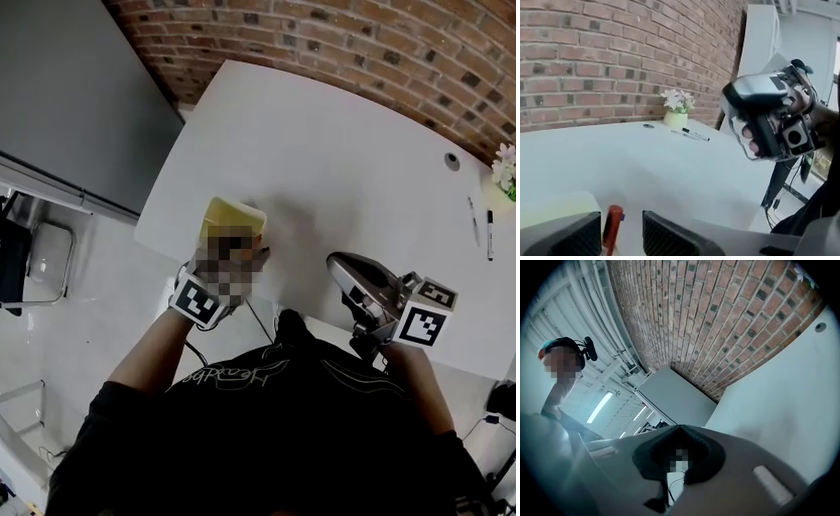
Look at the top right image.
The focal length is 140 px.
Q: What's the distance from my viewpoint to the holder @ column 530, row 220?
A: 10.2 centimetres
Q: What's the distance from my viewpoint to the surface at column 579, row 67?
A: 40.0 centimetres
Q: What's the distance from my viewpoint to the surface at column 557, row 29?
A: 29.2 centimetres
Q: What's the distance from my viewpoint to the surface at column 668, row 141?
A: 56.1 centimetres
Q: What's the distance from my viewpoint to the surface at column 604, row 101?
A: 53.0 centimetres
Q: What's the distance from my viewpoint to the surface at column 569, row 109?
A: 41.6 centimetres
